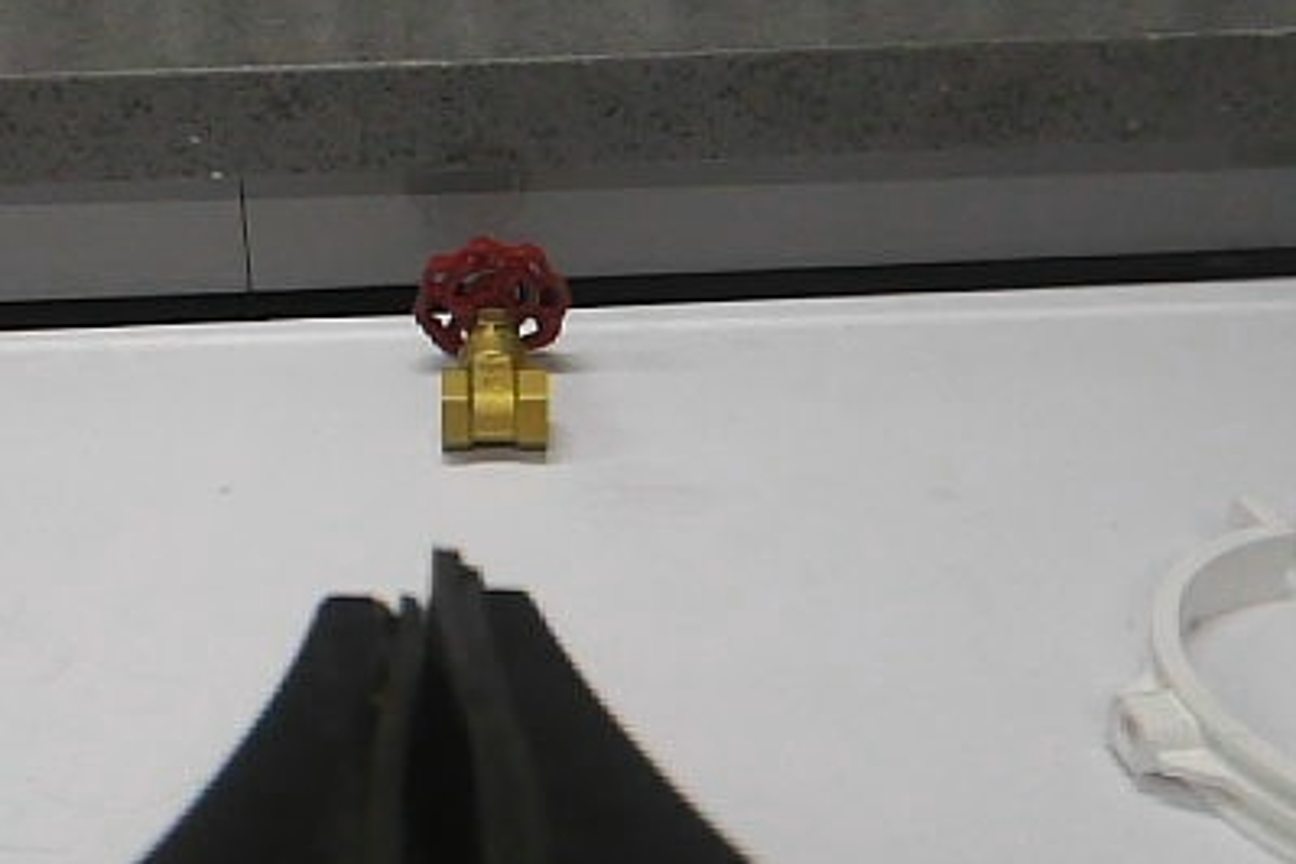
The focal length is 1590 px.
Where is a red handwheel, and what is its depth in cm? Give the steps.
Pixel: (492, 274)
Opposite edges: (419, 297), (565, 291)
Apparent size = √((565 - 419)² + (297 - 291)²) = 146 px
Real size ≈ 4.9 cm
Distance from the camera = focal length × real size / apparent size = 1590 × 4.9 / 146 = 53.4 cm
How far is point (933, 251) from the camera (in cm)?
58.0
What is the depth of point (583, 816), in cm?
8.6
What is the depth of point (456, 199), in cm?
56.6
